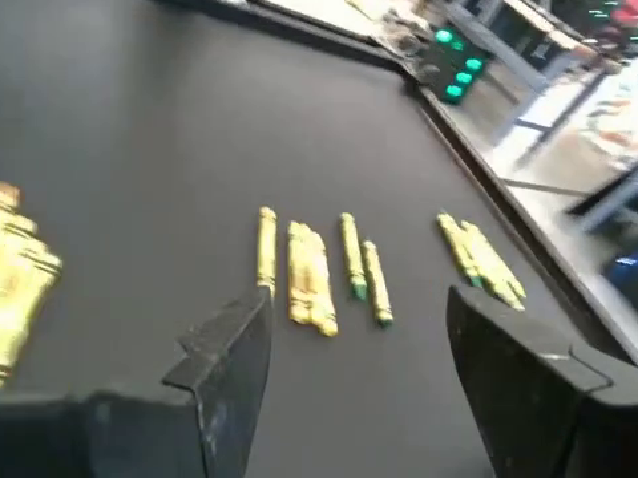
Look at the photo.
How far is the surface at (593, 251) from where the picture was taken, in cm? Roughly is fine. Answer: Maybe 270 cm.
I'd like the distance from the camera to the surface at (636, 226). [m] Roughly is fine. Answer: About 2.85 m.
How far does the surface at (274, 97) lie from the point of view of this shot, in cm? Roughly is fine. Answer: It's about 49 cm away.
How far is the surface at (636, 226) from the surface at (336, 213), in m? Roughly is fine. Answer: Roughly 3.23 m in a straight line.
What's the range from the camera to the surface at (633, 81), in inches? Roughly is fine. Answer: The camera is 154 in from the surface at (633, 81).
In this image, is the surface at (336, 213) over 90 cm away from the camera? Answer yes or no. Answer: no
